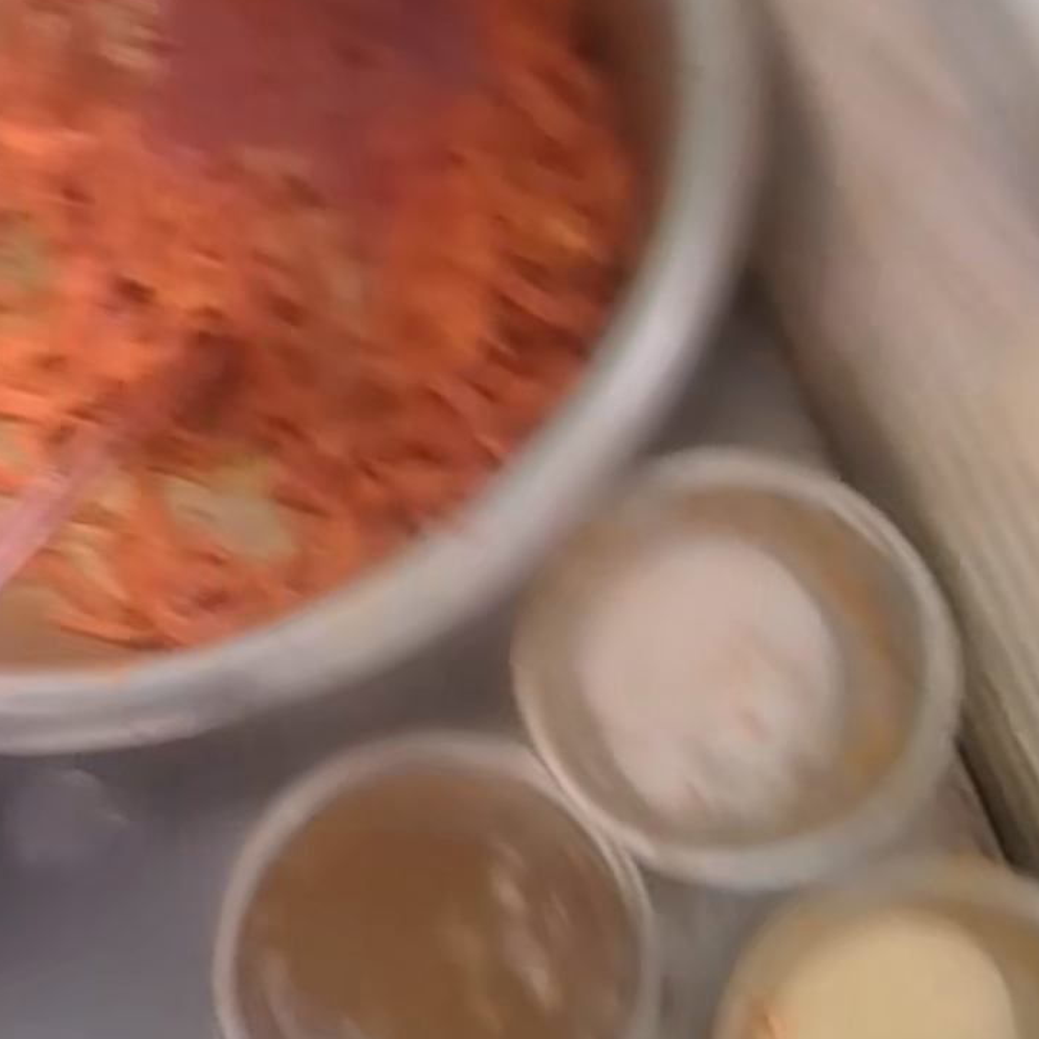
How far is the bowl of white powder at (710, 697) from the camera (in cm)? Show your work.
Opposite edges: (512, 668), (962, 668)
Physical size ≈ 20.9 cm
Size in the image = 962 - 512 = 450 px
Focal length ≈ 1150 px
Distance = focal length * physical size / size in the image = 1150 * 20.9 / 450 = 53.4 cm
